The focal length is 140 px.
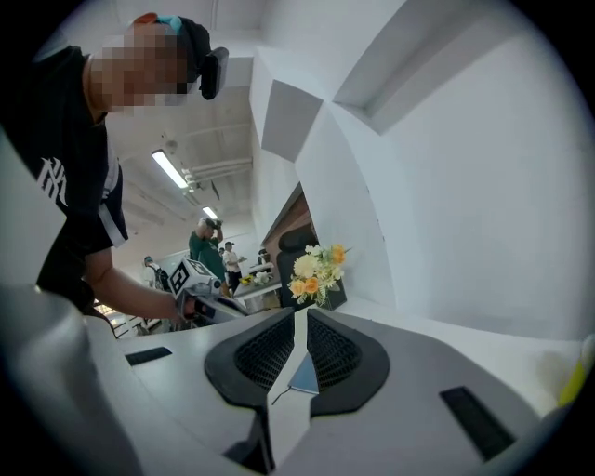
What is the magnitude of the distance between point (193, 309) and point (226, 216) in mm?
5396

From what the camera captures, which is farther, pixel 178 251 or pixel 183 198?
pixel 178 251

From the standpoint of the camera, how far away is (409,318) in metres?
0.282

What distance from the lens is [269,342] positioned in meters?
0.075

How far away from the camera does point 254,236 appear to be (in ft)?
16.451

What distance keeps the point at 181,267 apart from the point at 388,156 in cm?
67.0

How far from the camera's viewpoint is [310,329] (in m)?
0.095

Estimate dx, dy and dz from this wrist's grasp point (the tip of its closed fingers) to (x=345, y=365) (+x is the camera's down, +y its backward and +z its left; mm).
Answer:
(19, 46, -33)

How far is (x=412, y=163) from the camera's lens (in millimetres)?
348

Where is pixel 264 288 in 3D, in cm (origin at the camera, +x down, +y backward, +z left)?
(46.9, -124.5, 33.0)

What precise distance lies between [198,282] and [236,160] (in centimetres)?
276.5

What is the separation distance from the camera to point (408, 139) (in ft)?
1.075

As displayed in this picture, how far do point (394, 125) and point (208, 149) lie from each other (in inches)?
118.68

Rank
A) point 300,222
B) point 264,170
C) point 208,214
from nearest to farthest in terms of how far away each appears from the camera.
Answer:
point 300,222 < point 264,170 < point 208,214

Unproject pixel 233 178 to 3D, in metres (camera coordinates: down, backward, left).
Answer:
(-1.526, -3.164, 1.658)

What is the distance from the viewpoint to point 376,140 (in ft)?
1.338

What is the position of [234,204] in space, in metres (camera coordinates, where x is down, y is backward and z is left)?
(-1.181, -4.442, 2.218)

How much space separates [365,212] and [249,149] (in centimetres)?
281.5

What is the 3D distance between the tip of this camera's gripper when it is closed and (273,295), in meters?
3.088

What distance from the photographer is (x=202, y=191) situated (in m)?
2.727

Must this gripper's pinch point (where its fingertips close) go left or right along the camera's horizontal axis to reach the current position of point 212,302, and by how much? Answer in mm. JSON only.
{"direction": "left", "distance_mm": 150}

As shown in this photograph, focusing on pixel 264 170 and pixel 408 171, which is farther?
pixel 264 170

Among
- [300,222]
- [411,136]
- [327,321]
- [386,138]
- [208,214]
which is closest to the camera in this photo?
[327,321]

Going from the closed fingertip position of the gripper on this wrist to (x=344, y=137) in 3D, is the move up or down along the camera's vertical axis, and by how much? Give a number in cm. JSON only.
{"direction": "up", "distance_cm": 36.8}

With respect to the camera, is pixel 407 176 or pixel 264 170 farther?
pixel 264 170

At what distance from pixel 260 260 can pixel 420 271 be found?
12.541 ft

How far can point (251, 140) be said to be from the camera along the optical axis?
6.739 feet
